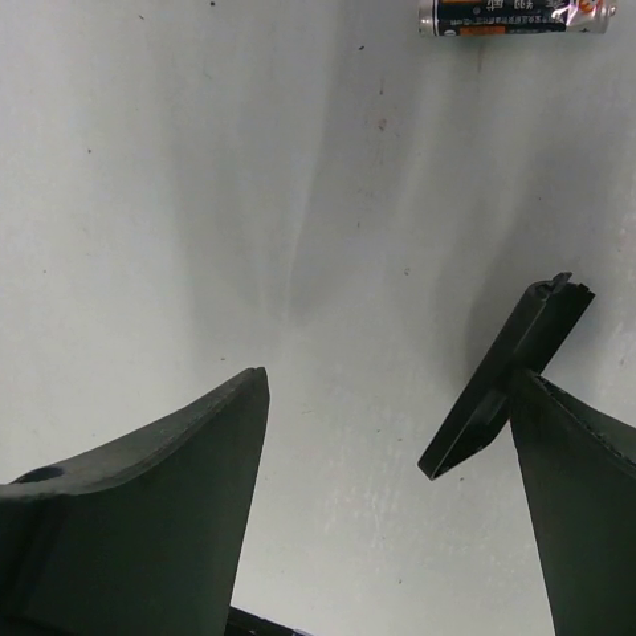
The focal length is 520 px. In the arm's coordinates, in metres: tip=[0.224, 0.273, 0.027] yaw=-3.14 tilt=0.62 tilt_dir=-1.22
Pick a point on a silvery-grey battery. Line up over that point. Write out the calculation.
Silvery-grey battery: at (463, 19)
Where the gripper would land: (396, 365)
Offset right in the image: about 0.019 m
Offset up in the image: about 0.092 m
Image right, in the arm's axes = (cos(yaw), sin(yaw)) = (cos(-3.14), sin(-3.14)) = (-1.000, -0.002)
Image up, in the arm's axes = (-sin(yaw), cos(yaw)) = (0.002, -1.000)
Move = offset right * image right + offset up * image up = 0.019 * (-1.000, -0.002) + 0.092 * (0.002, -1.000) = (-0.019, -0.092) m
New position = tip + move = (0.224, 0.273) + (-0.019, -0.092) = (0.205, 0.181) m
Distance to move = sqrt((-0.019)^2 + (-0.092)^2) = 0.094 m
Lined up before moving (within 0.02 m)? 0.094 >= 0.02, so no
